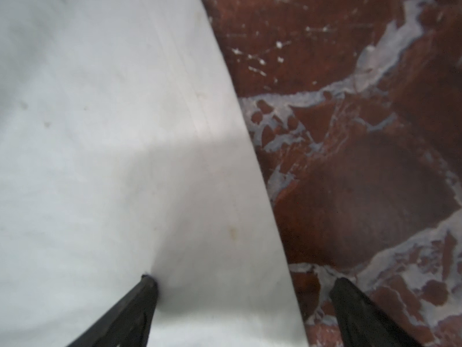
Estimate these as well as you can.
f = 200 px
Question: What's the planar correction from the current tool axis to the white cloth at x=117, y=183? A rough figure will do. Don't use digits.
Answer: left six centimetres, then up four centimetres

